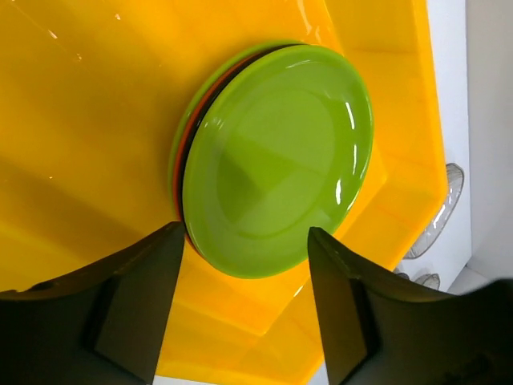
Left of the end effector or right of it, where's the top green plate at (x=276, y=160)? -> right
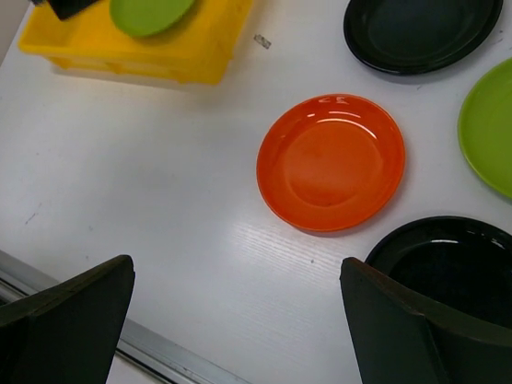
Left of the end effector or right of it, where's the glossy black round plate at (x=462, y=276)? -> right
